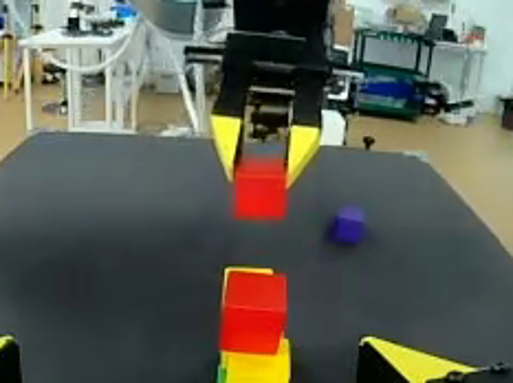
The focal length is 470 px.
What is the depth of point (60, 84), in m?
4.22
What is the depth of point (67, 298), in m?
0.38
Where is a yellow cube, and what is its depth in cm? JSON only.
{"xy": [258, 379], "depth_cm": 20.8}
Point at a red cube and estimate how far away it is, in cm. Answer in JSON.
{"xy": [258, 296], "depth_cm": 21.6}
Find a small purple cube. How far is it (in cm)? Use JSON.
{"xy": [346, 232], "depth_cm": 48.5}
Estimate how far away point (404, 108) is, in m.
3.95
